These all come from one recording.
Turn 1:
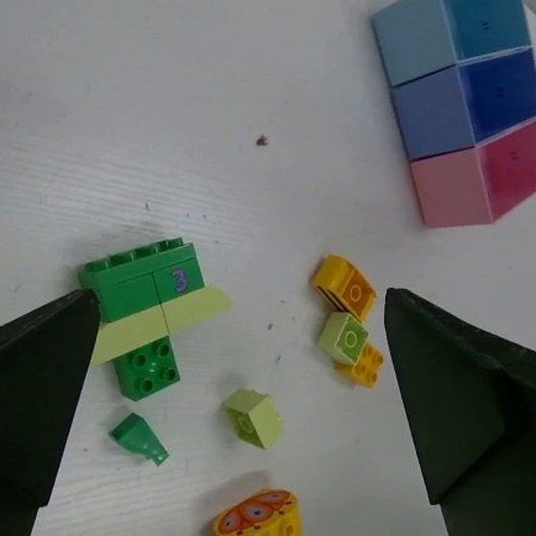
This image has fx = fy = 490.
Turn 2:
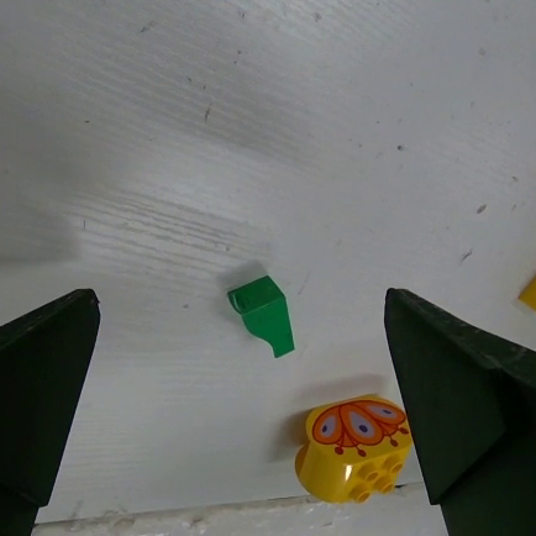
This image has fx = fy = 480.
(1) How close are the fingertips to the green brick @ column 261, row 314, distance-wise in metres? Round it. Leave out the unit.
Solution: 0.04
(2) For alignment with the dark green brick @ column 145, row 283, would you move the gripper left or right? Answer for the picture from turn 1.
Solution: left
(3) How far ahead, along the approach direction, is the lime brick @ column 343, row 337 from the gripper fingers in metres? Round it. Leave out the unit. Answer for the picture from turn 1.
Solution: 0.11
